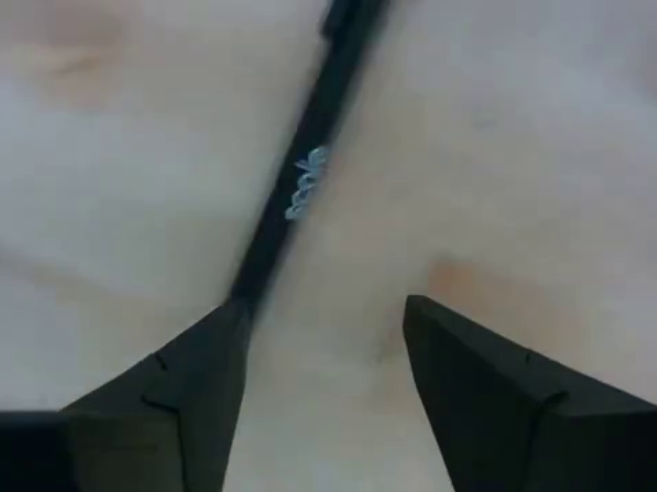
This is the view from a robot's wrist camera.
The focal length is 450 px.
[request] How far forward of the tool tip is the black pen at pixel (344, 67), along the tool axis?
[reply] 2 centimeters.
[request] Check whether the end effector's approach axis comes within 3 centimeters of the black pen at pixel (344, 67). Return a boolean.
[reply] False
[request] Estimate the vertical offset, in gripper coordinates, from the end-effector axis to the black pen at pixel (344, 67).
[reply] Up by 6 centimeters.
